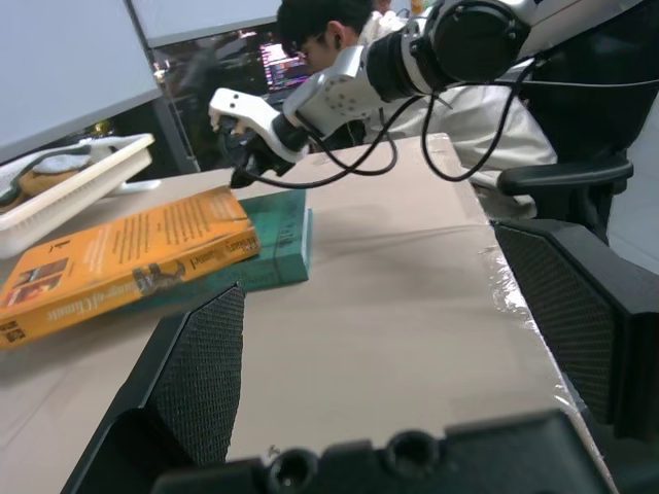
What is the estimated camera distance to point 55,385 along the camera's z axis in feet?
1.017

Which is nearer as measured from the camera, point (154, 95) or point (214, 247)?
point (214, 247)

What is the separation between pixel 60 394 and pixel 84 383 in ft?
0.058

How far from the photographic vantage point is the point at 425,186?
50.8 cm

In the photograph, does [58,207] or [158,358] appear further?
[58,207]

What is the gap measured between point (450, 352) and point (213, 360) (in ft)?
0.725

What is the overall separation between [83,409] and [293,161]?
30.0 centimetres

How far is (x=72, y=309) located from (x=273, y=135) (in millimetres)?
251

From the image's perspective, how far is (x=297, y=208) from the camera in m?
0.435

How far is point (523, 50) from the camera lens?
302mm

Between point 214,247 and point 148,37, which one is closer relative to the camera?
point 214,247

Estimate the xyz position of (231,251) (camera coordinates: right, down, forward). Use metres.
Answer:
(-0.090, 0.004, 0.360)

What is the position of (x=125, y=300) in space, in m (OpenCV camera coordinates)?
(-0.175, 0.045, 0.337)

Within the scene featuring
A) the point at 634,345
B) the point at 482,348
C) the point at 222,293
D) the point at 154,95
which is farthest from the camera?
the point at 154,95

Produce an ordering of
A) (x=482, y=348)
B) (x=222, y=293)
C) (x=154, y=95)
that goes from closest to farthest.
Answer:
1. (x=222, y=293)
2. (x=482, y=348)
3. (x=154, y=95)

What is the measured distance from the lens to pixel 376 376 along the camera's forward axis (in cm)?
26.1

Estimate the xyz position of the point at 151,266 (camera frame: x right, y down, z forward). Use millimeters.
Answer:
(-152, 16, 339)

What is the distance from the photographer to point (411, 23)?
33.8cm

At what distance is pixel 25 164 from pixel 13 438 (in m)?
0.446

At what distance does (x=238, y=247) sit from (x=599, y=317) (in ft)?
1.059

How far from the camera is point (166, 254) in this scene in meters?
0.350

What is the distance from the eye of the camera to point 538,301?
0.086 metres

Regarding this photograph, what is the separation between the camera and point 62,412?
11.30 inches
